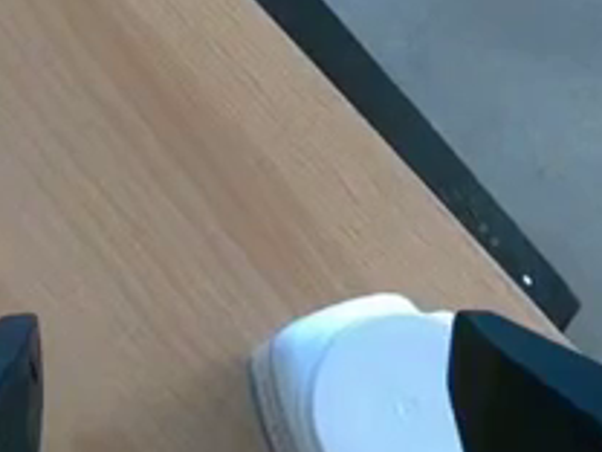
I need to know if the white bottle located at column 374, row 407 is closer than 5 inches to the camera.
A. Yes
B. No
B
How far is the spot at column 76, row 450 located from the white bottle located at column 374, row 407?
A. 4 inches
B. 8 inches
A
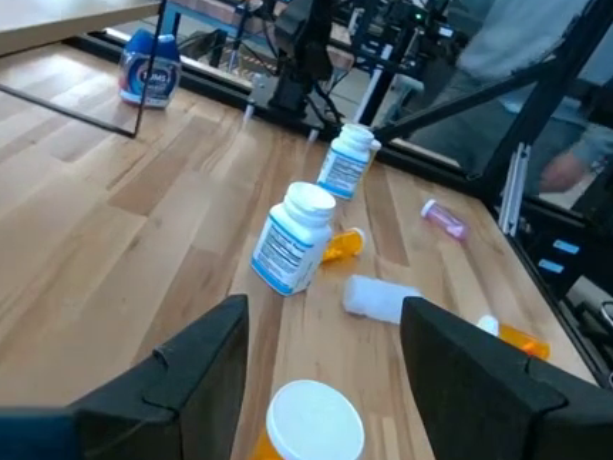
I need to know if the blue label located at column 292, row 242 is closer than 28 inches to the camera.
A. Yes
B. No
A
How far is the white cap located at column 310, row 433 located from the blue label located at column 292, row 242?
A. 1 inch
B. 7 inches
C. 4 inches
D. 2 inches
B
